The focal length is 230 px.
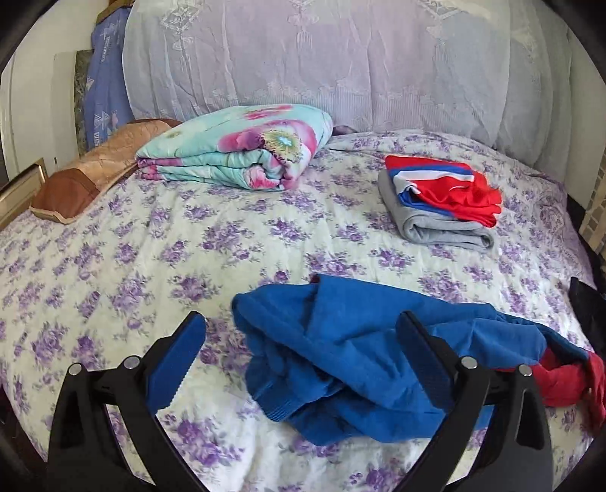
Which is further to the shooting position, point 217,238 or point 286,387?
point 217,238

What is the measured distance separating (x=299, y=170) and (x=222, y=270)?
25.9 centimetres

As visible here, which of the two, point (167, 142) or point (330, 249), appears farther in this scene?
point (167, 142)

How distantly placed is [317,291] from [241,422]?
0.124 m

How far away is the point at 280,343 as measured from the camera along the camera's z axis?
0.423 feet

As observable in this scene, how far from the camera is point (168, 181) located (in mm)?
462

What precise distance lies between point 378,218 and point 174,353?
38.4cm

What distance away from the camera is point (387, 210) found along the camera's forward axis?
1.391 feet

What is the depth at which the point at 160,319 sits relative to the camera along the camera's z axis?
0.200 metres

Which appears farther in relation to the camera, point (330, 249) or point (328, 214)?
point (328, 214)

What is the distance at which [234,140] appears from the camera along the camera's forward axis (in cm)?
39.9

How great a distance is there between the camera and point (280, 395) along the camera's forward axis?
12.7 centimetres

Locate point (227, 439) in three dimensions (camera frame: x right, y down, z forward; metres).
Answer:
(-0.056, 0.146, 0.128)

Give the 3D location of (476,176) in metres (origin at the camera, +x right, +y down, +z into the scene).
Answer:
(0.360, -0.148, 0.359)

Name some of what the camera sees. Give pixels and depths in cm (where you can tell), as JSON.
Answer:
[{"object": "folded flowered quilt", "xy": [235, 151], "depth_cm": 40.8}, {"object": "brown pillow", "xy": [87, 174]}, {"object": "flowered bedspread", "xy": [152, 246], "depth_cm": 28.7}]

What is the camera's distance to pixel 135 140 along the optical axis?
53.1 centimetres

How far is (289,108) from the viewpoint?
0.591 metres

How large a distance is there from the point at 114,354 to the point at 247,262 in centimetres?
18.9
